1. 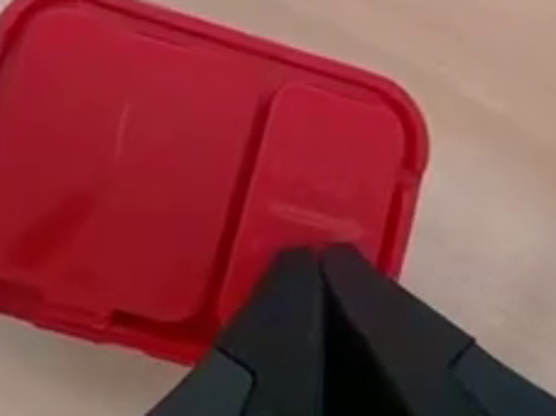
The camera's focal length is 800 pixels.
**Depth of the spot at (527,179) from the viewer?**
20.9 centimetres.

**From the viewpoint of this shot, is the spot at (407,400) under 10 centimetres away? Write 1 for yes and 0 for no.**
1

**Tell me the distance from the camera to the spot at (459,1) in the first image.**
20.9 centimetres.

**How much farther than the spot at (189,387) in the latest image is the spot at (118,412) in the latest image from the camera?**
26.0 centimetres.

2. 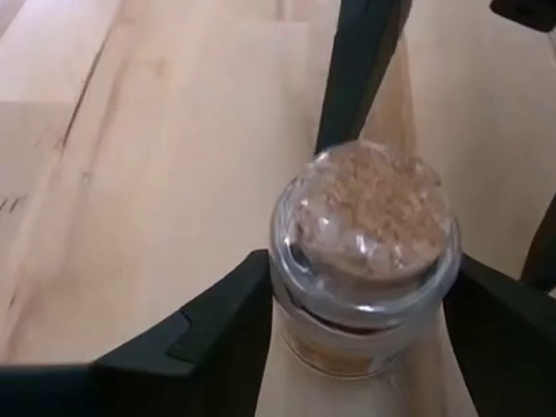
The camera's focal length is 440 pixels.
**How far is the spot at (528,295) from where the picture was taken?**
7.7 centimetres.

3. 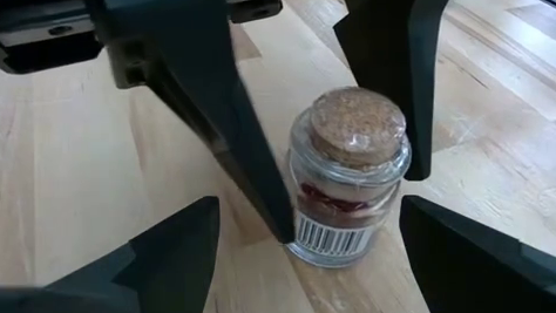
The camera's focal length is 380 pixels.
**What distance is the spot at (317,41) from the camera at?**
26.2 centimetres.

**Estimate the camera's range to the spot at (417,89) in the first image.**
20.5 centimetres.

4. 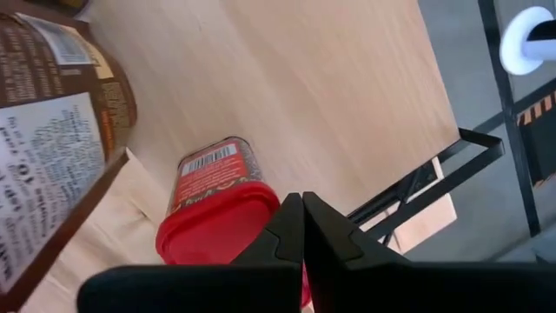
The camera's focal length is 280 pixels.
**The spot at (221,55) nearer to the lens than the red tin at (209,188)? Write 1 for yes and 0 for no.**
0

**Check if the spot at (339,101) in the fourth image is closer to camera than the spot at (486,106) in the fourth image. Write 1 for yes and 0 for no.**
1

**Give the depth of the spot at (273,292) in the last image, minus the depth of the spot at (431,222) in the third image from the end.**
-4.4 centimetres.

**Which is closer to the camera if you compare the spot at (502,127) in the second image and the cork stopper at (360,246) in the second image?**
The cork stopper at (360,246) in the second image.

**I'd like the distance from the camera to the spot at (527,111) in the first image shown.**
21.1 centimetres.

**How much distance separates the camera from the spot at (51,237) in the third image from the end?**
15.0 centimetres.

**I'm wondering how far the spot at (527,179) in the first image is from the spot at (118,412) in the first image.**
19.7 centimetres.

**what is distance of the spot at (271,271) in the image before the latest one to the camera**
14.4 centimetres.

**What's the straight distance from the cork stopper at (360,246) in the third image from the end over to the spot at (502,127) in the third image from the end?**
12.1 centimetres.

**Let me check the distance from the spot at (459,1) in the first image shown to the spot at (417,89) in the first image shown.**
2.7 centimetres.

